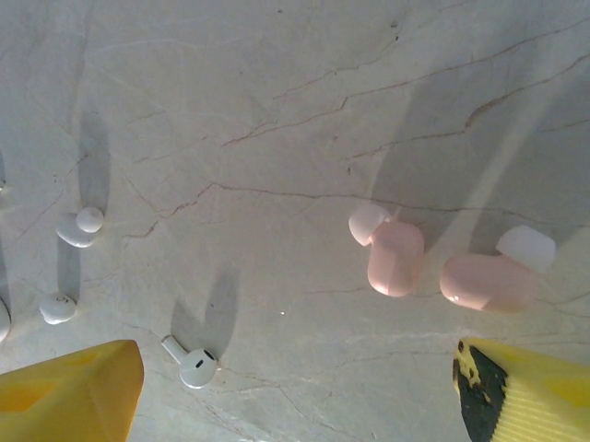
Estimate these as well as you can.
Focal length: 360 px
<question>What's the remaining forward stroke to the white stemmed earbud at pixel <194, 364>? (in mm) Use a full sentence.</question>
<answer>Only counting the approach direction, the white stemmed earbud at pixel <194, 364> is forward of the fingertip plane by 46 millimetres.</answer>
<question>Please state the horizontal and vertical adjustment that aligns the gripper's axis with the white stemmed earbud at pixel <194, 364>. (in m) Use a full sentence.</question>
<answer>It's 0.044 metres to the left and 0.053 metres down in the gripper's frame.</answer>
